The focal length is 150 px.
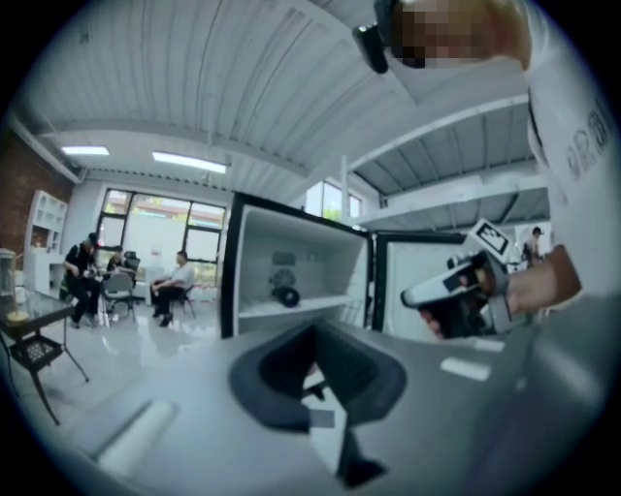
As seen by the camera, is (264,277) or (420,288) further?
(264,277)

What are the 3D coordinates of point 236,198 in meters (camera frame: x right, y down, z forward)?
(-0.131, -0.088, 0.232)

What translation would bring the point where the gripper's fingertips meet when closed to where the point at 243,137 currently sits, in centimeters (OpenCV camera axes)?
(-92.7, -155.7, 147.5)

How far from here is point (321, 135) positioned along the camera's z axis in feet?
5.22

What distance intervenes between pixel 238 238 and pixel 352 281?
0.37 metres

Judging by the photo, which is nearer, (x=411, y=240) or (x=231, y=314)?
(x=231, y=314)

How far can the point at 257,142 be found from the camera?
5.616ft

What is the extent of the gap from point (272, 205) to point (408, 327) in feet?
1.59

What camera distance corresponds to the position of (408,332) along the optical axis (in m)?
0.35

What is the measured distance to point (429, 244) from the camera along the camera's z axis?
36.3 cm

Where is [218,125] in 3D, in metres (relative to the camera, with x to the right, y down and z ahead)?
(-1.156, -1.542, 1.321)

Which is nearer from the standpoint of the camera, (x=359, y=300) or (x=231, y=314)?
(x=231, y=314)

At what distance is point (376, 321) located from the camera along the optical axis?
1.273 feet

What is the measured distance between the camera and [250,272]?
16.68 inches

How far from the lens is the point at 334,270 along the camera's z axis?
0.54m

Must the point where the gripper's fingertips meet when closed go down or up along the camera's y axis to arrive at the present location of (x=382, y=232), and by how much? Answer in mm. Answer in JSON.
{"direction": "up", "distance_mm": 103}

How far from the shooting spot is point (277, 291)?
346mm

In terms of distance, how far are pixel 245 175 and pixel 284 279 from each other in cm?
274.8

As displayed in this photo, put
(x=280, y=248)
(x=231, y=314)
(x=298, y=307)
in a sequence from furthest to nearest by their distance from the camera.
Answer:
(x=280, y=248) > (x=298, y=307) > (x=231, y=314)

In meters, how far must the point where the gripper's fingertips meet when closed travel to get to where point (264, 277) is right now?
0.37

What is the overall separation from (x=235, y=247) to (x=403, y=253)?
43.3cm

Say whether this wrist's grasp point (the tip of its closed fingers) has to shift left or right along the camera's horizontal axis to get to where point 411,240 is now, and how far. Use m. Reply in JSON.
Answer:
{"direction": "right", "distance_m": 0.292}

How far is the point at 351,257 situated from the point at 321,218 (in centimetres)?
20.6

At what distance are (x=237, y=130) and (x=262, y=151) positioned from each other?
470 millimetres

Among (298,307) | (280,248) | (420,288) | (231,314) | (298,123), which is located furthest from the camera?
(298,123)

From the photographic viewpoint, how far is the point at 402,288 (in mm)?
381

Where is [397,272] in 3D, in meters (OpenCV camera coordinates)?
(0.254, 0.073, 0.392)
